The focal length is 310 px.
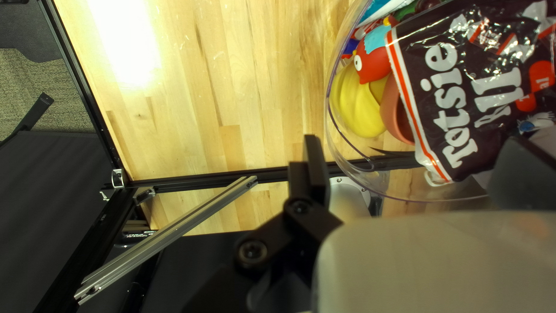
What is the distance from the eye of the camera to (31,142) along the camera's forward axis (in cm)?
147.2

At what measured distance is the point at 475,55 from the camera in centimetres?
22.9

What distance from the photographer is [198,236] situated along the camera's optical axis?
0.94m

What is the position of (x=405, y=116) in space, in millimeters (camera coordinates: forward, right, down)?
(294, 124, -36)

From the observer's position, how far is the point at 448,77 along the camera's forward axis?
0.811ft

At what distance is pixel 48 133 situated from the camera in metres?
1.54

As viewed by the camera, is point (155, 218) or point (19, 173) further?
point (19, 173)

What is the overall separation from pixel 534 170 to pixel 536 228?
0.191 feet

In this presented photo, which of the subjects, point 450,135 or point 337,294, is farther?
point 450,135

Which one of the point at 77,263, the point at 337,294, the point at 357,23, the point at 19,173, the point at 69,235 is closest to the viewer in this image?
the point at 337,294

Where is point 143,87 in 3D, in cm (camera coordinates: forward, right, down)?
(47.9, -20.5, -10.4)

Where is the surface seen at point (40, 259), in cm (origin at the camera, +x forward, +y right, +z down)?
(87.3, -66.8, 29.8)

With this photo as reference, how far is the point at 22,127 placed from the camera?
154.4 cm

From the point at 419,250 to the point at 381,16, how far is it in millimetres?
299

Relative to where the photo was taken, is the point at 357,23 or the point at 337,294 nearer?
the point at 337,294

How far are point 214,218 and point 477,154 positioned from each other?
48.0cm

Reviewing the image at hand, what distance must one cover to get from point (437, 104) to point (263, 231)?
22.7 cm

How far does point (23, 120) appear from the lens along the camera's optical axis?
152.2 cm

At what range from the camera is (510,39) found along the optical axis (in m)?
0.22

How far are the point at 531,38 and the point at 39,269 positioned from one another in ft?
3.65

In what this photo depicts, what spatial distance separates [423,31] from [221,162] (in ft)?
1.31

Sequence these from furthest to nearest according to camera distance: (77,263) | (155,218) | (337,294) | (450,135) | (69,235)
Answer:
(69,235)
(155,218)
(77,263)
(450,135)
(337,294)

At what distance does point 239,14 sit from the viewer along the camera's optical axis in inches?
16.83
